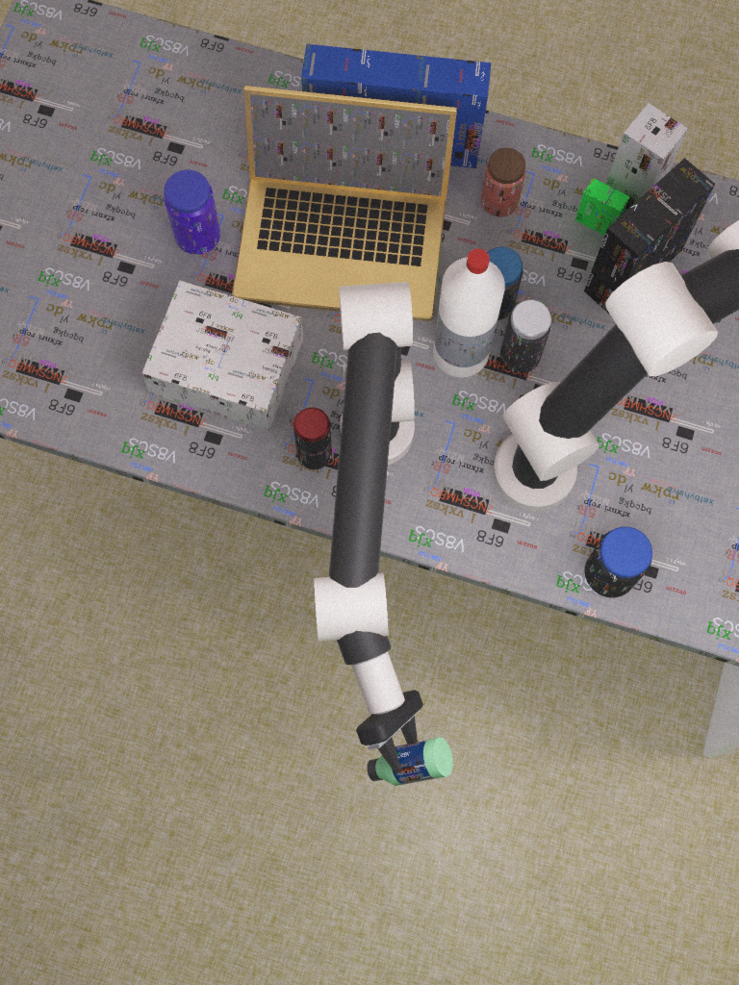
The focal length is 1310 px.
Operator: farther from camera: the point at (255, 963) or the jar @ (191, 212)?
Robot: the point at (255, 963)
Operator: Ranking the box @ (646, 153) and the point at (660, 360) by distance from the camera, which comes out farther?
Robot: the box @ (646, 153)
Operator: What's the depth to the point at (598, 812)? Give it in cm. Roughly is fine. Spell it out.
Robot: two hundred sixty centimetres
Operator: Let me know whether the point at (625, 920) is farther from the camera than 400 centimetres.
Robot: no
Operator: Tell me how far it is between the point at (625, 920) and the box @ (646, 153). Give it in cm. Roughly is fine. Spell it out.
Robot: one hundred forty-six centimetres
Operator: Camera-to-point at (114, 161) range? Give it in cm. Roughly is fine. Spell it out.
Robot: two hundred fifteen centimetres
